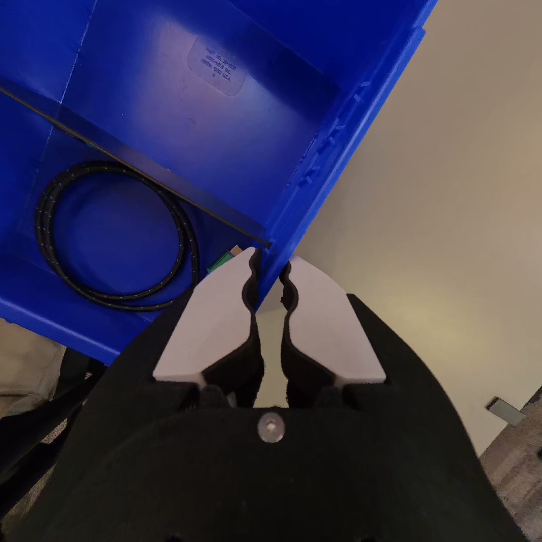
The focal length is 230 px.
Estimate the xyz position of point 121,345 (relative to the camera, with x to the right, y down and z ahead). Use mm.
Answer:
(-123, 61, 186)

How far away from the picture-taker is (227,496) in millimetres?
40

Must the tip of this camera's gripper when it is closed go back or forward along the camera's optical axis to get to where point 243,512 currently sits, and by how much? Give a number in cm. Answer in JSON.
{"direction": "back", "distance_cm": 10.5}

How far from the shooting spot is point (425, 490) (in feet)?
0.14

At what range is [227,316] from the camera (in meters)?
0.08

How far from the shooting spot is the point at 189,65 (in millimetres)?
171

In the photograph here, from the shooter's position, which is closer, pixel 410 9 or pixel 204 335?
pixel 204 335

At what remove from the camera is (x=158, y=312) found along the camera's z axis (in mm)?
219

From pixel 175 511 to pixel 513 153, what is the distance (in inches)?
12.30

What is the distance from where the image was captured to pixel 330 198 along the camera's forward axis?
204 mm

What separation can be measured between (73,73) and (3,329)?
0.30 meters

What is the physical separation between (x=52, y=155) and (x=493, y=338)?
0.45 metres

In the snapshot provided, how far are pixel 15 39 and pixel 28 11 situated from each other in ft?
0.06

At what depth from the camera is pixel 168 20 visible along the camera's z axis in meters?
0.16

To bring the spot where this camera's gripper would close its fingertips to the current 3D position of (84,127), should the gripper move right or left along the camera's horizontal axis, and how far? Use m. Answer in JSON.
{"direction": "left", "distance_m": 0.127}

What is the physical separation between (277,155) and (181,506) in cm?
20.4

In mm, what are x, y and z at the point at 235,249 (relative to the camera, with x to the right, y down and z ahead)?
(-32, -19, 200)

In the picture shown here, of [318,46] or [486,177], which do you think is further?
[486,177]

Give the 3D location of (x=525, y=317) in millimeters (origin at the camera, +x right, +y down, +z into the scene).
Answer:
(264, 48, 236)

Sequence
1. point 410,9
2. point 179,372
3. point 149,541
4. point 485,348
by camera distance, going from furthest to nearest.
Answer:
point 485,348 → point 410,9 → point 179,372 → point 149,541

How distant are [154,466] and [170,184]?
0.14m

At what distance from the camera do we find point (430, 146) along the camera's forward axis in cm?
19.6

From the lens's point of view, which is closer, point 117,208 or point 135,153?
point 135,153

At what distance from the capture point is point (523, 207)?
0.21 metres

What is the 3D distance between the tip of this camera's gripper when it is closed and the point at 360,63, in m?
0.14

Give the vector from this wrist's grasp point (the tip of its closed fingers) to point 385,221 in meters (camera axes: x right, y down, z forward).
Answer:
(0.105, -0.036, 0.067)

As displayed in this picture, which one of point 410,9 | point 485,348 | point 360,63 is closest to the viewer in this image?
point 410,9
